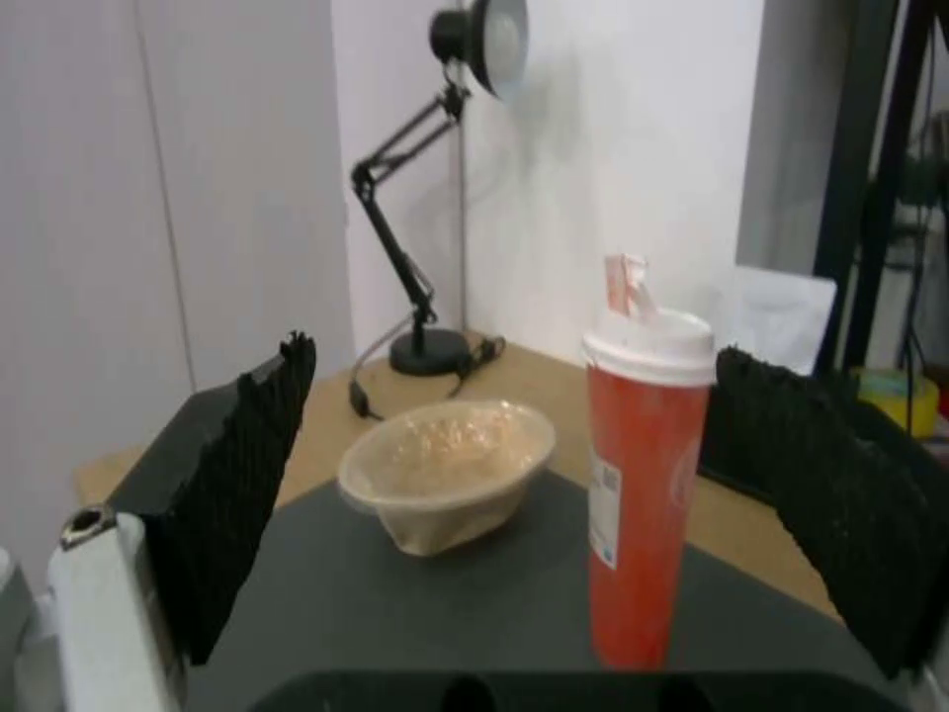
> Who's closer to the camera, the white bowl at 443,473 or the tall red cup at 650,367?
the tall red cup
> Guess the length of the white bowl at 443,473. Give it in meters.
0.191 meters
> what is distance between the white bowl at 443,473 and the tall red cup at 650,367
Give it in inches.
10.6 inches
